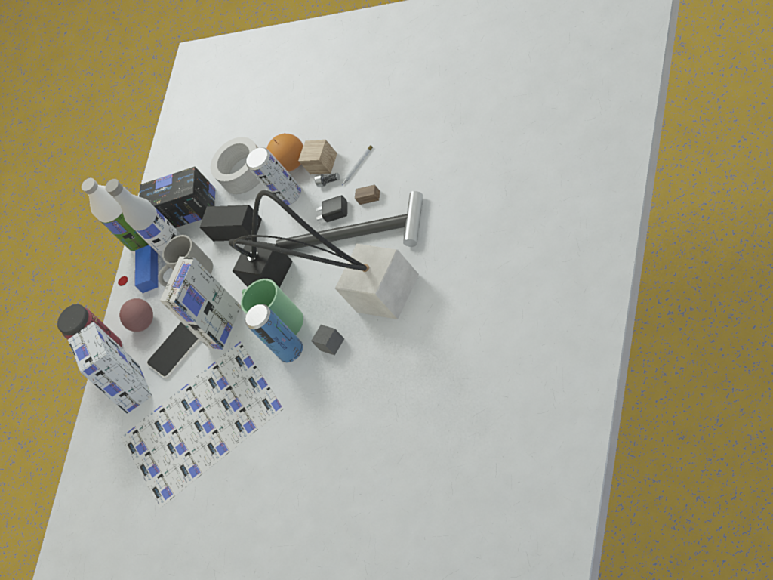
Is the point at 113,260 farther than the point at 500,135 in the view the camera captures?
Yes

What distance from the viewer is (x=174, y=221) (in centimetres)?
473.1

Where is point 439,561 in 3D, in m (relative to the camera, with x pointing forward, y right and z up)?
(3.994, 0.091, -0.462)

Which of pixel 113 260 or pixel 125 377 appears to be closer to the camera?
pixel 125 377

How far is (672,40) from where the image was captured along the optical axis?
4.408 metres

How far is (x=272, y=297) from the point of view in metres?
4.449

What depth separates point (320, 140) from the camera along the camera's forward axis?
4.612 meters

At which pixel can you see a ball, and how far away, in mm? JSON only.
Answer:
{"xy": [136, 315], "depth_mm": 4585}

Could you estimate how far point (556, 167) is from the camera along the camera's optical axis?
14.264 ft

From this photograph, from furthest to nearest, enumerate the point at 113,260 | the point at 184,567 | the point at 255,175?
the point at 113,260
the point at 255,175
the point at 184,567

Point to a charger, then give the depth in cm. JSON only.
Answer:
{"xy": [333, 208], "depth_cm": 452.9}

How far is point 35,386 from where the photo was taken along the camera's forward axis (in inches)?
234.15

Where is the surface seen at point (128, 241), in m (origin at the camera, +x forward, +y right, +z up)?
(4.715, -0.519, 0.098)

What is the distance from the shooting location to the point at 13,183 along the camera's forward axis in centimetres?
641.5

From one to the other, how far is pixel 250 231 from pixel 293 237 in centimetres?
11.1

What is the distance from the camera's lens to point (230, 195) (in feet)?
15.493

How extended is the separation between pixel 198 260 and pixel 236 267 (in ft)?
0.390

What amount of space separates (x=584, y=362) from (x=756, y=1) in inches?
67.23

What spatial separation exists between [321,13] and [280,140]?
161.6 cm
